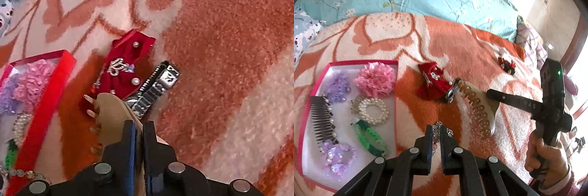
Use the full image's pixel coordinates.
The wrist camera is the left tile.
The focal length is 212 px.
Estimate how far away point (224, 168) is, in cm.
12.4
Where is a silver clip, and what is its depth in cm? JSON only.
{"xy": [156, 87], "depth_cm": 20.6}
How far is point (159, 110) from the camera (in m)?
0.198
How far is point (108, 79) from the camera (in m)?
0.240
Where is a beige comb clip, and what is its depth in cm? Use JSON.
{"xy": [113, 111], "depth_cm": 14.9}
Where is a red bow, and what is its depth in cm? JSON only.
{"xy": [128, 62], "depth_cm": 25.0}
